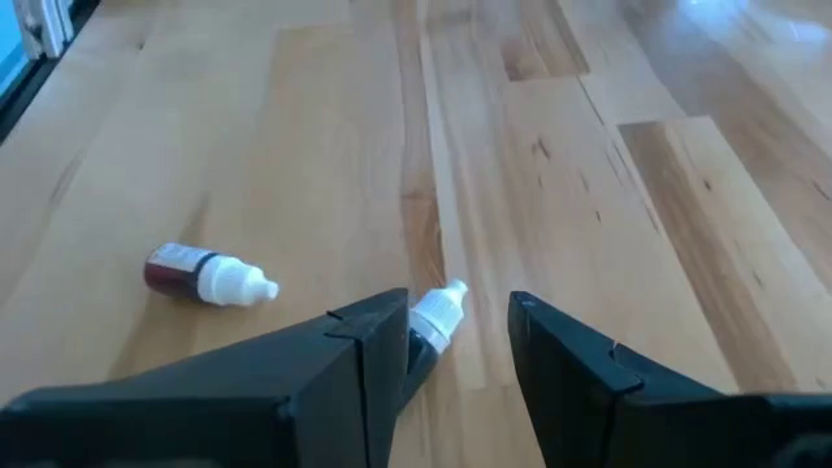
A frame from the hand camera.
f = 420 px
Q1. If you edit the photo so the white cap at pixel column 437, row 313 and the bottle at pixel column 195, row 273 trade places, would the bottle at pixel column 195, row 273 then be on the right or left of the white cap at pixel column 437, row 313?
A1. right

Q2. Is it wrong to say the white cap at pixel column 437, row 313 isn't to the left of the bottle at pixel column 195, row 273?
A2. no

